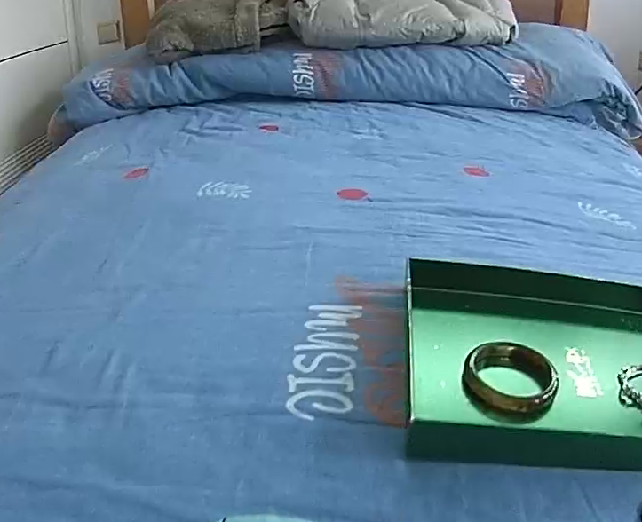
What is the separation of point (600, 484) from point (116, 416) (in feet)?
1.174

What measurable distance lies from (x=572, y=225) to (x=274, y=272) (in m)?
0.430

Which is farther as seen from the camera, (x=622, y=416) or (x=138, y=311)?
(x=138, y=311)

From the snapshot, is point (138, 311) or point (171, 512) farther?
point (138, 311)

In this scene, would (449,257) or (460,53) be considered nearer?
(449,257)

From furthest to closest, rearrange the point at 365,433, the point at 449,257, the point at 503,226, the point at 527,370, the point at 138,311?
the point at 503,226 → the point at 449,257 → the point at 138,311 → the point at 527,370 → the point at 365,433

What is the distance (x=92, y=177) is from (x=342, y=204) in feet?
1.577

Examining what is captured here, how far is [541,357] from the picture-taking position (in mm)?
415

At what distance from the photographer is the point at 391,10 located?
130.2 cm

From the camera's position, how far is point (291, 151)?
96.8 cm

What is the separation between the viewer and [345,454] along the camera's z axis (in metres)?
0.346

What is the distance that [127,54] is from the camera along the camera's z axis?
1.424 metres

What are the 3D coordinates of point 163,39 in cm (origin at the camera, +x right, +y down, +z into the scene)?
(-39.3, -59.9, 130.7)

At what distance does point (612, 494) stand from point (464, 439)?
0.374ft

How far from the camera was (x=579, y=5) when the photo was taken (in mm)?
1617

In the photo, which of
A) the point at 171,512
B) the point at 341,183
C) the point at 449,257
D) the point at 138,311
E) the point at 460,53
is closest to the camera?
the point at 171,512

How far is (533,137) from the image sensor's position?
3.770 ft

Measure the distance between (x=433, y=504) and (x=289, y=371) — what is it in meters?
0.160

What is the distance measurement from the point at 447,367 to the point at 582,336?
0.485 feet

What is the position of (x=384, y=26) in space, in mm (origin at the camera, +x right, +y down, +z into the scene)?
(155, -608, 1295)

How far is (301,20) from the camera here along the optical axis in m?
1.304

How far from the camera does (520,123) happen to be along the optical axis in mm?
1260

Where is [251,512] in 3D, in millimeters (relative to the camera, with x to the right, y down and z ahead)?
(-43, 153, 307)
